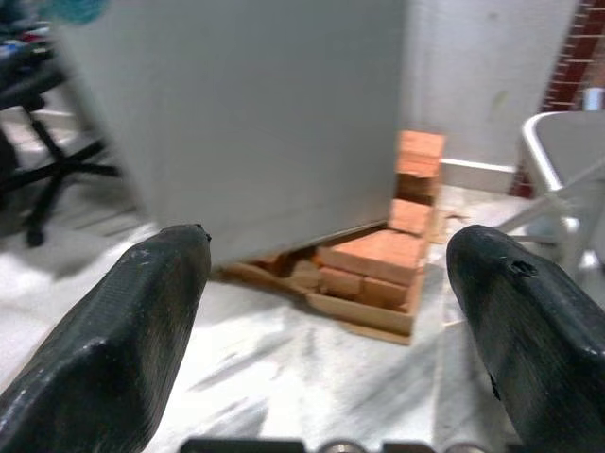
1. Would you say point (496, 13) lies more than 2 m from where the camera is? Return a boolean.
False
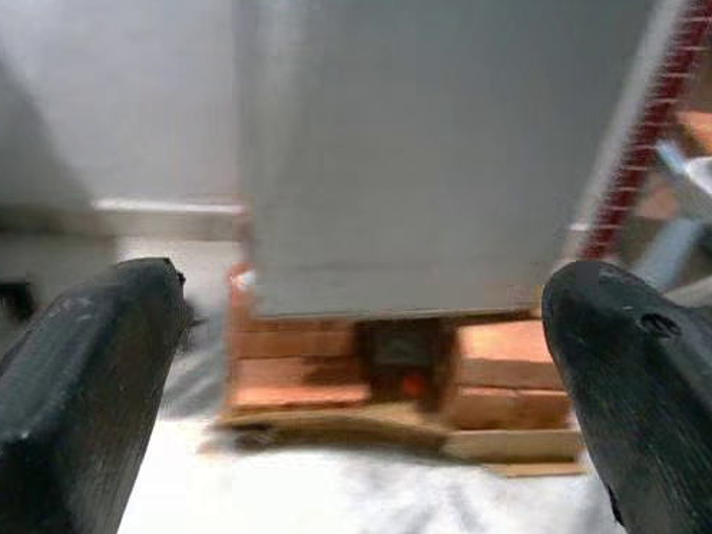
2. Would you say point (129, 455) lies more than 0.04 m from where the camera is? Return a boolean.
True
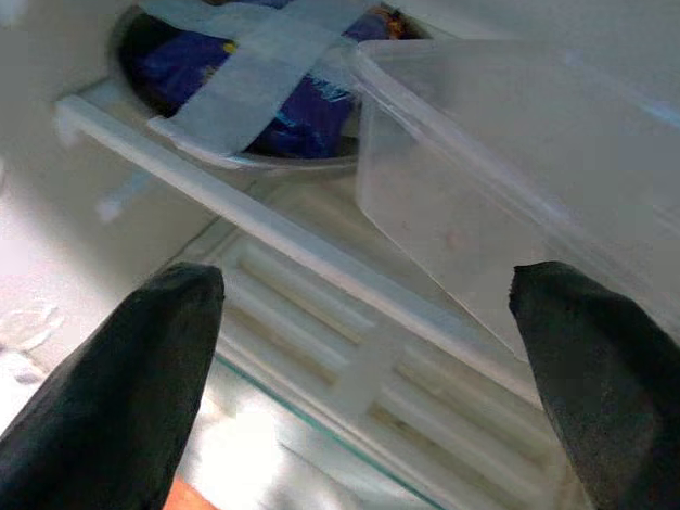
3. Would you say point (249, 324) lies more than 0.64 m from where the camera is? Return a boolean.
False
